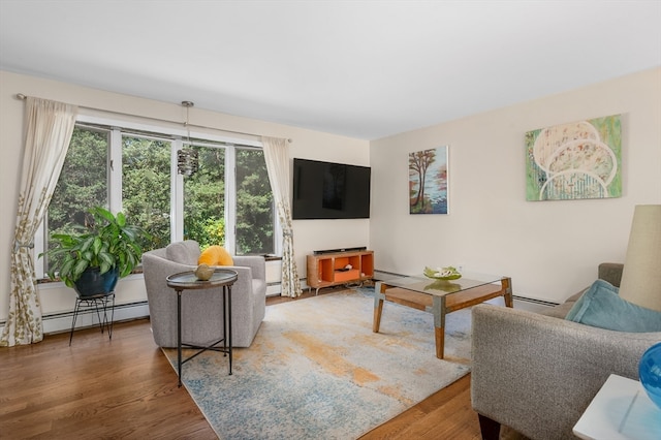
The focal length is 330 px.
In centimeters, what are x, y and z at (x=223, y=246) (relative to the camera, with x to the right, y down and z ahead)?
(-143, 35, 437)

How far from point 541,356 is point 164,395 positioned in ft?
7.11

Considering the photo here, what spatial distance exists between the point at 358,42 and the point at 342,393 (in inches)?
97.2

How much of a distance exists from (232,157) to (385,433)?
3738 millimetres

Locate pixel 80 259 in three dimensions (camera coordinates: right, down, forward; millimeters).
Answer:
(-2228, 354, 2906)

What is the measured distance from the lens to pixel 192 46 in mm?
2520

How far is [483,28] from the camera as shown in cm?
226

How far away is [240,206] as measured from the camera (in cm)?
451

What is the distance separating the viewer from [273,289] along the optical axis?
4637mm

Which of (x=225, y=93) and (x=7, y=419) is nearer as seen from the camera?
(x=7, y=419)

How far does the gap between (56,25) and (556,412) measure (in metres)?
3.65

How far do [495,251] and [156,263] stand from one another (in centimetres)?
368

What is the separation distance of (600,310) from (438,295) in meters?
1.30

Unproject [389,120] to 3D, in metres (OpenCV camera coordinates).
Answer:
(0.81, -1.35, 4.43)

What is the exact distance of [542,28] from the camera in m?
2.26

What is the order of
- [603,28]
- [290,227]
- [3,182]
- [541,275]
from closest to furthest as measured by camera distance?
[603,28], [3,182], [541,275], [290,227]

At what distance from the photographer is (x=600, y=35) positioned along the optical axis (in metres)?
2.36

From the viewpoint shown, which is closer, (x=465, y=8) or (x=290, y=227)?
(x=465, y=8)

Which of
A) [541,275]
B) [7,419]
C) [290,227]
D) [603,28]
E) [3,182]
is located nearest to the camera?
[7,419]

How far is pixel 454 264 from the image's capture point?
4.40 metres

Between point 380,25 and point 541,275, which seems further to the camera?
point 541,275

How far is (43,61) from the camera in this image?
2770 millimetres

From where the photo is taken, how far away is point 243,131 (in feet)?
14.3
